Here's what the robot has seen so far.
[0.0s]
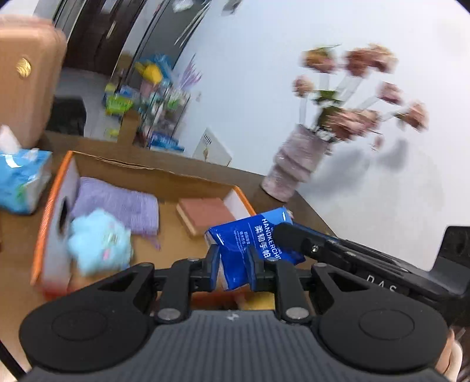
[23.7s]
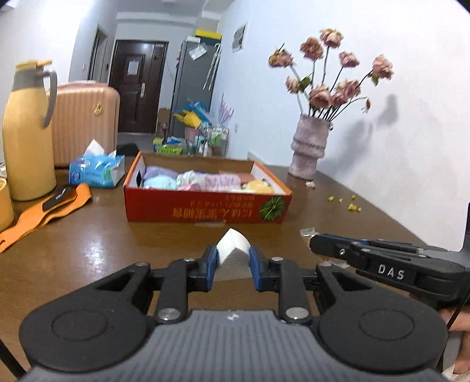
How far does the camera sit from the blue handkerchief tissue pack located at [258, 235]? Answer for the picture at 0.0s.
about 16.0 cm
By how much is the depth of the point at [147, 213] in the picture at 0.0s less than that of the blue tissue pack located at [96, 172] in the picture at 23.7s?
11.4 cm
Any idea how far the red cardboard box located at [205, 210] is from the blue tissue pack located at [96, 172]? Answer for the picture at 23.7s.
about 28.7 cm
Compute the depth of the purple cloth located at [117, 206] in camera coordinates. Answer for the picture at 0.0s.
about 28.9 cm
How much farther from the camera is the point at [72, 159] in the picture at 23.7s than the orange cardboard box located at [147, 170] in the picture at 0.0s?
15.0 cm
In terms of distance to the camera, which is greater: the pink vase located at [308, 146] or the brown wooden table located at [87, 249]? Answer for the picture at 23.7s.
the pink vase
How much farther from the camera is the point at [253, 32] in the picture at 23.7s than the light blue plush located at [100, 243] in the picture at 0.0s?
142.3 cm
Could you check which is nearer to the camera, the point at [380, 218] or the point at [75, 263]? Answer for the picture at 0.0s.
the point at [75, 263]
